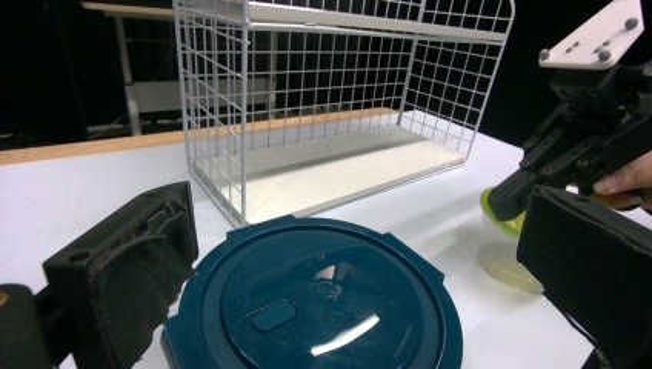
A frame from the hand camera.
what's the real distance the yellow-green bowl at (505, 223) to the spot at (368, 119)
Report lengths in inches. ~18.4 inches.
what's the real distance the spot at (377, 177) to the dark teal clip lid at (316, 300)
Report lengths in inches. ~11.1 inches.
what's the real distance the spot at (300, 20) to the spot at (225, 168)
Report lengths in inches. ~8.4 inches.
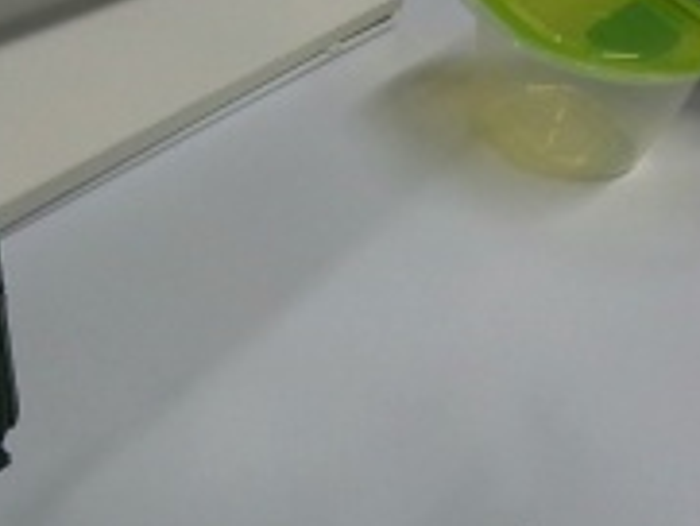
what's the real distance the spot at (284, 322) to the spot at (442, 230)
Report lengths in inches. ~3.0 inches.
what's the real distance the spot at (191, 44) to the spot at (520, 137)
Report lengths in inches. ~5.6 inches.
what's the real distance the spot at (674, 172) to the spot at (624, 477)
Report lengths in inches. ~6.7 inches.
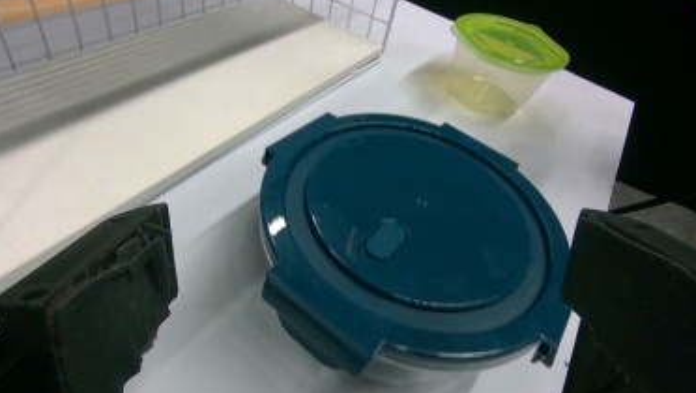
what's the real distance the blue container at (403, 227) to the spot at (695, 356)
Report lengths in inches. ~4.9 inches.
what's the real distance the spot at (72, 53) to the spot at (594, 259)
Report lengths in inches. ~14.6 inches.
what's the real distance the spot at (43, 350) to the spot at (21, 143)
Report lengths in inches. ~9.7 inches.
